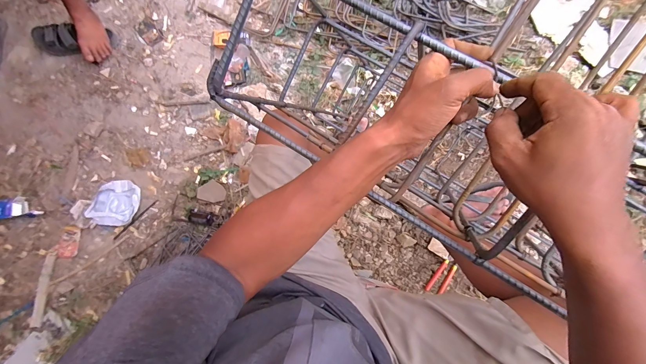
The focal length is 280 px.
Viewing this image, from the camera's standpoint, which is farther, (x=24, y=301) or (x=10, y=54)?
(x=10, y=54)

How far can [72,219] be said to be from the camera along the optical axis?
911 mm

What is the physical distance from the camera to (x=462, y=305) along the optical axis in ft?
1.643

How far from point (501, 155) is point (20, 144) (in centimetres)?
141.3

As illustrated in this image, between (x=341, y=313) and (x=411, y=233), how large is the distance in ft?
1.818

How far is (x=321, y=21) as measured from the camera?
49.9 centimetres

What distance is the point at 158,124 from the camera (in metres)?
1.058

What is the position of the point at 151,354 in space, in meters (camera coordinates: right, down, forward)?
(-0.124, 0.125, 0.200)

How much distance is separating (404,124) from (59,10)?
5.163 ft

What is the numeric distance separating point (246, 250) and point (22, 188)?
3.802 ft

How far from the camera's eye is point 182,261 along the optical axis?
27.3cm

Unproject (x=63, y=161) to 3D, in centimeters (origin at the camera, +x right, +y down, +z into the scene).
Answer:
(-91.7, -7.3, 97.6)

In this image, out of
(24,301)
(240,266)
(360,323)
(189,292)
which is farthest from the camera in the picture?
(24,301)

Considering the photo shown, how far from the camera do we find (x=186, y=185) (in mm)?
1002

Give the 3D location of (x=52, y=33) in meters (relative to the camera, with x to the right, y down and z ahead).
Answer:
(-0.984, -0.542, 1.005)

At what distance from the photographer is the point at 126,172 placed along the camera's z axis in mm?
1000

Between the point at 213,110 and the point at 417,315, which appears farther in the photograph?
the point at 213,110

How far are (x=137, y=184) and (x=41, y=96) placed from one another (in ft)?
1.601

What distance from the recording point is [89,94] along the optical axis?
3.450 feet

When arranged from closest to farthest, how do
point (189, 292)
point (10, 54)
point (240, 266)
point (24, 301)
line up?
1. point (189, 292)
2. point (240, 266)
3. point (24, 301)
4. point (10, 54)

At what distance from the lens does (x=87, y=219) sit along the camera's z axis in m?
0.927

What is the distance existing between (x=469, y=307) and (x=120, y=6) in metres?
1.595

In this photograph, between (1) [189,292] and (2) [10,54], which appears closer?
(1) [189,292]
